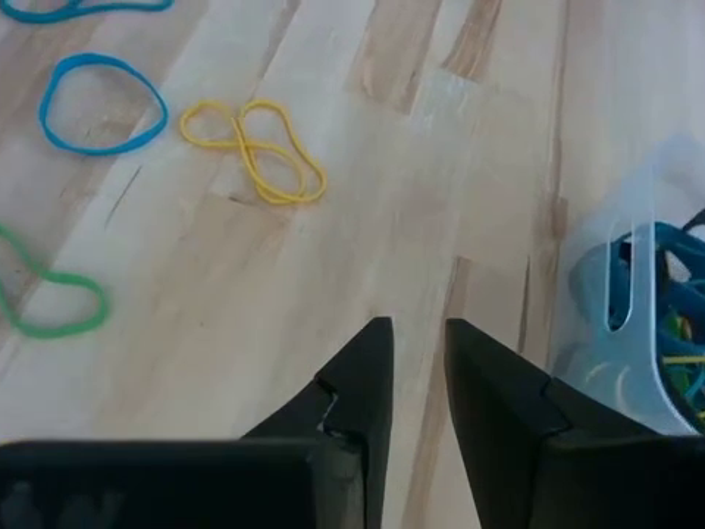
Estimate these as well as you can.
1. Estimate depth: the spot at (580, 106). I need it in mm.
325
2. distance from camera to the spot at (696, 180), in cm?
23.4
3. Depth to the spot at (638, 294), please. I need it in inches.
7.2
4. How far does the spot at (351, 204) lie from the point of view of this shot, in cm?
25.6
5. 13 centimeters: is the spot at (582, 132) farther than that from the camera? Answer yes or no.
yes
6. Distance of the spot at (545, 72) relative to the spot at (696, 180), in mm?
140
